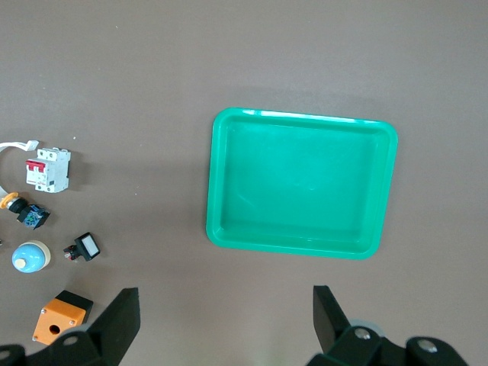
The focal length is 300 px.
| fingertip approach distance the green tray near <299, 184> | 16.1 inches. |
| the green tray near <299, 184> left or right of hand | Right. |
